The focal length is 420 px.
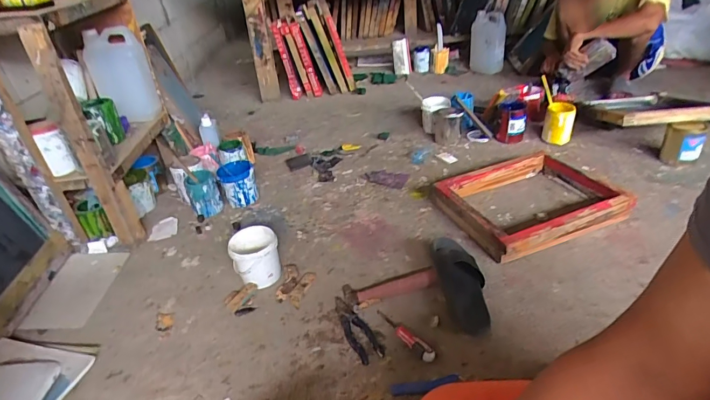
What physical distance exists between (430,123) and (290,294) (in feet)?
2.888

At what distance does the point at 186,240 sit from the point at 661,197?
137.2 centimetres

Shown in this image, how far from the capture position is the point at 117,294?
3.490 ft

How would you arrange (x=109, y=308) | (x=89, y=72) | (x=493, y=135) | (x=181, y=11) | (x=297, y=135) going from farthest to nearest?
(x=181, y=11) → (x=297, y=135) → (x=493, y=135) → (x=89, y=72) → (x=109, y=308)

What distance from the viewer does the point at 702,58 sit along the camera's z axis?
69.50 inches

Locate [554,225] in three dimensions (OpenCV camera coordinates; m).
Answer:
(0.491, 0.063, 1.037)

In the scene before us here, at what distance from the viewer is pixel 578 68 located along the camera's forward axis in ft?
4.960

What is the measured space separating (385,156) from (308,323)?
0.734 metres

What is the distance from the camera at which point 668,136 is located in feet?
4.124

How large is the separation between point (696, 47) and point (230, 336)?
209.6 cm

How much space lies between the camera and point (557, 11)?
1599mm

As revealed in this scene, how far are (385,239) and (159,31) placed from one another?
1.458 m

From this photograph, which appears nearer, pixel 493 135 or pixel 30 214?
pixel 30 214

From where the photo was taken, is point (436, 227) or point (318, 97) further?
point (318, 97)

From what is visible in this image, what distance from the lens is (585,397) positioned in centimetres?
36.9

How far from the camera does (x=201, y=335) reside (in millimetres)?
964

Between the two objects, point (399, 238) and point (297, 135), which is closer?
point (399, 238)

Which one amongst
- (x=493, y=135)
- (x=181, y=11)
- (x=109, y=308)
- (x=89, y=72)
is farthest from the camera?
(x=181, y=11)

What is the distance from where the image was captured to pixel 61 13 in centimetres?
98.3

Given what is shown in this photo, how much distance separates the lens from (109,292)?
1060 millimetres

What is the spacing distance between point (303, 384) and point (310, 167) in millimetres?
812

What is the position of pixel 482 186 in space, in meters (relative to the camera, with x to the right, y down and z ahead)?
(0.384, -0.040, 1.271)

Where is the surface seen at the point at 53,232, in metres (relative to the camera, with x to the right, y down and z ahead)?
(-0.812, 0.086, 1.136)
